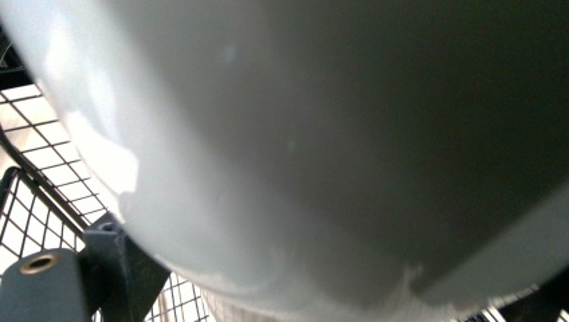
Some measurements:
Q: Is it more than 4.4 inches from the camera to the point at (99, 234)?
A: nope
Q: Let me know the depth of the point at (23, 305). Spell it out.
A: two inches
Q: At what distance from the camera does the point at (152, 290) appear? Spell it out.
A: three inches
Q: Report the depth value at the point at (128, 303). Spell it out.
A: three inches
